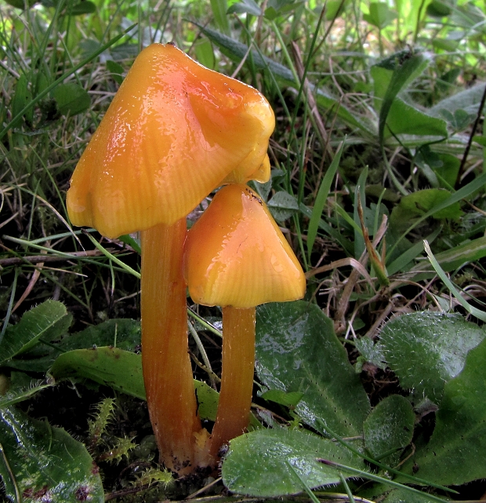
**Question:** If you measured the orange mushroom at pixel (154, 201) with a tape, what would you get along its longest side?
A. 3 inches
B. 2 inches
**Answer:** A

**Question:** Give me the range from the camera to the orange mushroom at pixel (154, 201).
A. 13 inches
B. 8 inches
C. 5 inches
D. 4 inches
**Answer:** C

